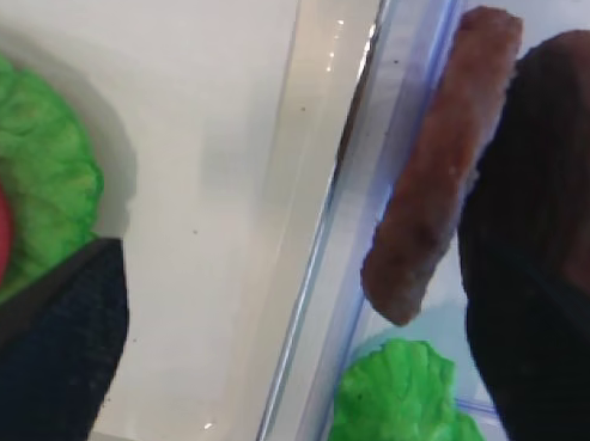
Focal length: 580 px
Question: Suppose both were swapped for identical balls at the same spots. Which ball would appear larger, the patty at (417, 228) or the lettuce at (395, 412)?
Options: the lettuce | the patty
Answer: the patty

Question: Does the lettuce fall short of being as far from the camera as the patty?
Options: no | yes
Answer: no

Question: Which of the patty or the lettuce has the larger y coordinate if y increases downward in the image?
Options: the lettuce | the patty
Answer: the lettuce

